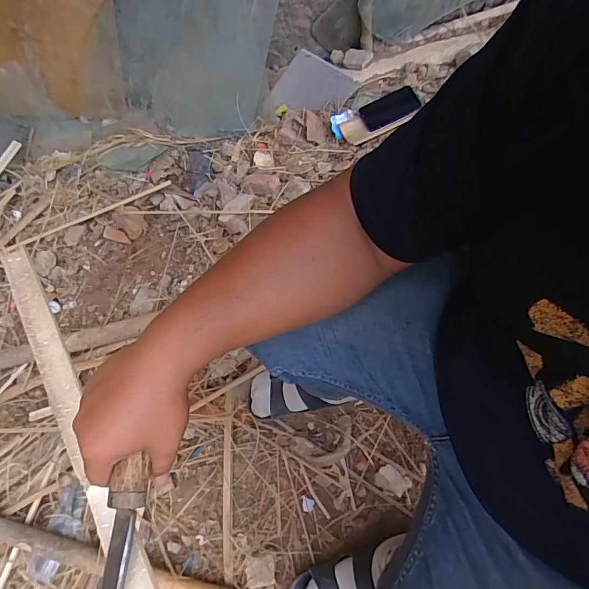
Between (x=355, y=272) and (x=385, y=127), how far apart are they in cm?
76.6

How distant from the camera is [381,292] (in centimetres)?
42.1

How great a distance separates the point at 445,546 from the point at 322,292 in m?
0.268

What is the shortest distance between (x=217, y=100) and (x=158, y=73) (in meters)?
0.162

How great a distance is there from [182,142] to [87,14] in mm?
325

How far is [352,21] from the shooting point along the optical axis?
100.7 cm

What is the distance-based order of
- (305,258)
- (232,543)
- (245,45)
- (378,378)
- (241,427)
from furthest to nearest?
(245,45), (241,427), (232,543), (378,378), (305,258)

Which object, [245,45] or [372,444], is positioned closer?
[372,444]

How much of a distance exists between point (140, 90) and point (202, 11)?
0.826ft

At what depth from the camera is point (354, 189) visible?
35.4 cm

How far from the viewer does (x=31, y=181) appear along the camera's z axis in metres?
1.063

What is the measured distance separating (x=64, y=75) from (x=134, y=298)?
59.1cm

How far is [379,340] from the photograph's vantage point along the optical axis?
0.433 metres

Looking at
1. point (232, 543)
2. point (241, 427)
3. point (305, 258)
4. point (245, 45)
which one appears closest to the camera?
point (305, 258)

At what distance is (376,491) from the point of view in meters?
0.736

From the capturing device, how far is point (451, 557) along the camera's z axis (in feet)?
1.237

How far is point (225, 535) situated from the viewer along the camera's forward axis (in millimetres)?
727

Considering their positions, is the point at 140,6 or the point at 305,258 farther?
the point at 140,6

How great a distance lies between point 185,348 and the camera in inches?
12.97

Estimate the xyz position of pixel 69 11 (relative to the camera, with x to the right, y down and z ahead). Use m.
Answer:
(-0.496, -0.624, 0.911)

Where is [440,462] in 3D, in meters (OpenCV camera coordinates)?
(0.162, 0.186, 0.458)

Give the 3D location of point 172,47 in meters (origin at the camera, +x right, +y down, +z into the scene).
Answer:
(-0.283, -0.572, 0.956)

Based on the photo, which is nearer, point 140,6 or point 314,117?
point 140,6
